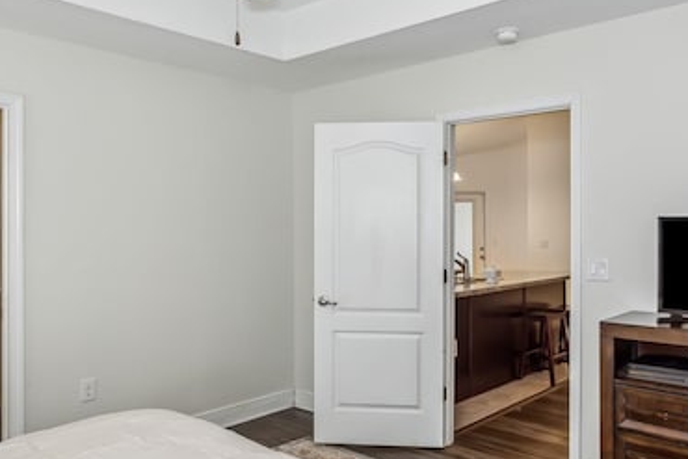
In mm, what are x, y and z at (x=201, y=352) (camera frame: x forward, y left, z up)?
(4156, 934, -814)

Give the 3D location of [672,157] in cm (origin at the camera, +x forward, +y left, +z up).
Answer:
(284, -158, 35)

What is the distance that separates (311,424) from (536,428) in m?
1.53

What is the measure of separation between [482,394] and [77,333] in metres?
2.96

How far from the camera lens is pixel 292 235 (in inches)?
186

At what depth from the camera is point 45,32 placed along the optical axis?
11.1 ft

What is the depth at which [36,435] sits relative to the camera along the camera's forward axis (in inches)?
87.3

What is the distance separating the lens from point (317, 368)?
398cm

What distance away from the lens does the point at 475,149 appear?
7.36 metres

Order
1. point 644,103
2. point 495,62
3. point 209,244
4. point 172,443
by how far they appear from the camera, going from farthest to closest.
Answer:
point 209,244
point 495,62
point 644,103
point 172,443

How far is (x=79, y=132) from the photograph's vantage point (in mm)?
3586

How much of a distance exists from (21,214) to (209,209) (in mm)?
1152

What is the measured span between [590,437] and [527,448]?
620 mm

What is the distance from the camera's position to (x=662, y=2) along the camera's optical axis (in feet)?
9.08

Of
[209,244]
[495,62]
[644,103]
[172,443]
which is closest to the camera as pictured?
[172,443]

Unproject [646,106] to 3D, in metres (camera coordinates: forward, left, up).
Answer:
(2.93, -1.49, 0.61)

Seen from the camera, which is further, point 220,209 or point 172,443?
point 220,209

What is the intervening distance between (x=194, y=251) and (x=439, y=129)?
1.79m

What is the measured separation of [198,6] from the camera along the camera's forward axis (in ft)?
11.3

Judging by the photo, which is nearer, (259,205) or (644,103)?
(644,103)

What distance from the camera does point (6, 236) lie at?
336 cm

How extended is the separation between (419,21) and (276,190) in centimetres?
190

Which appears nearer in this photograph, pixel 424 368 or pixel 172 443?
pixel 172 443
